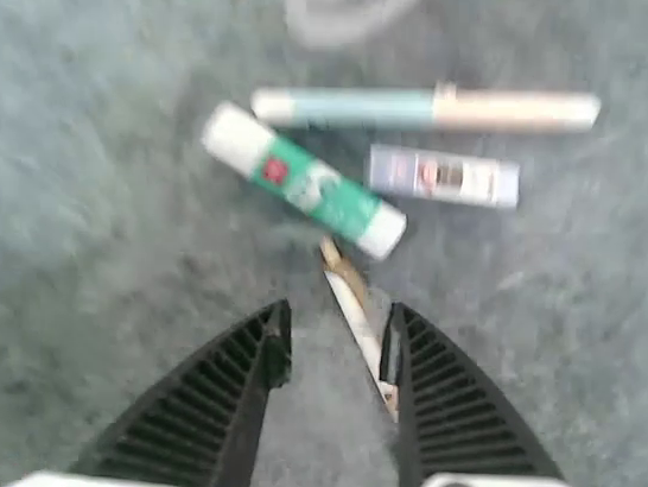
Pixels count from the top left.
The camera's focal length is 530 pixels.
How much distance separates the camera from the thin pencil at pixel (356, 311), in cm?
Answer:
20.9
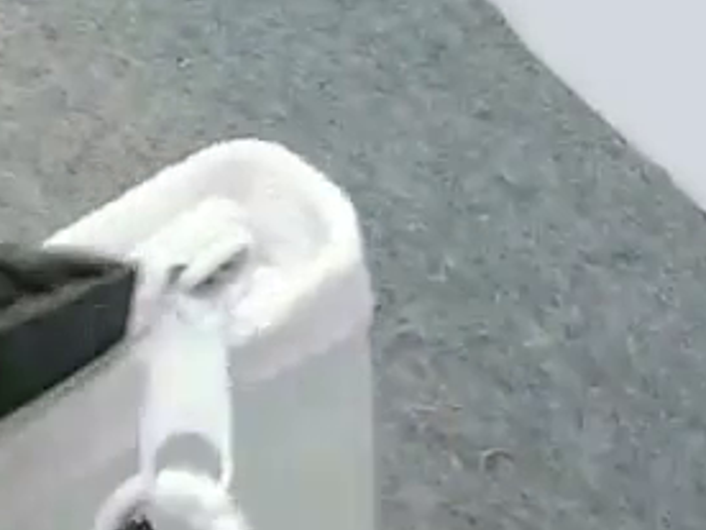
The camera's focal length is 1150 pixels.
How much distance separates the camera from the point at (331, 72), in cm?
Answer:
38.7
